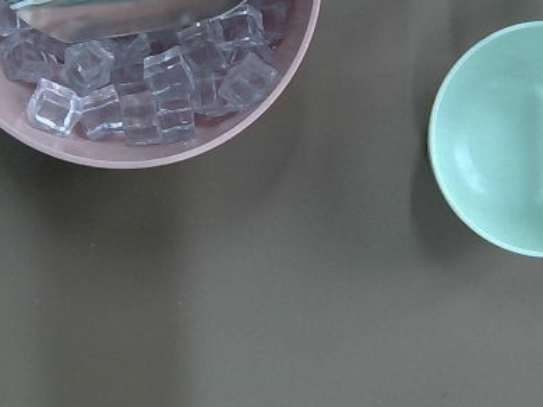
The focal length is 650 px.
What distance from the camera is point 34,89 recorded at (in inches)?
14.06

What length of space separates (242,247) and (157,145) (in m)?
0.094

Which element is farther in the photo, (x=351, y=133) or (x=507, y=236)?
(x=351, y=133)

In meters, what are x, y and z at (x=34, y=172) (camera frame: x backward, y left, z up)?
(-0.410, 0.151, 0.020)

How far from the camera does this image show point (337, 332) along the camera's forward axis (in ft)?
1.363

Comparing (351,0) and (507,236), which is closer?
(507,236)

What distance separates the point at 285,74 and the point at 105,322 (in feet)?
0.659

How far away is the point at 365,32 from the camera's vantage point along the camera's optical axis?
41.5 centimetres

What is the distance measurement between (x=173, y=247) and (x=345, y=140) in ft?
0.426

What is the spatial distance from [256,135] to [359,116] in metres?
0.068

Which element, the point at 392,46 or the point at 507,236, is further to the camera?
the point at 392,46

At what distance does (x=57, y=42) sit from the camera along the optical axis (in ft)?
1.156

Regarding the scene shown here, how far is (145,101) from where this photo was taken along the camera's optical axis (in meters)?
0.359

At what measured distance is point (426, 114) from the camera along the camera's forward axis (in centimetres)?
41.6

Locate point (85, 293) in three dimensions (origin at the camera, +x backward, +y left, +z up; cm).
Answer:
(-41.1, 11.7, -5.7)

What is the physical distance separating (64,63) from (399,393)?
0.286 meters

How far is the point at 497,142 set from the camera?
1.340ft

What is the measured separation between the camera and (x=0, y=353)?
0.410m

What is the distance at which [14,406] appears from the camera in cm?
41.1

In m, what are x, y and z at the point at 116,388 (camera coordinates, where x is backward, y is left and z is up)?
(-0.412, 0.097, -0.116)
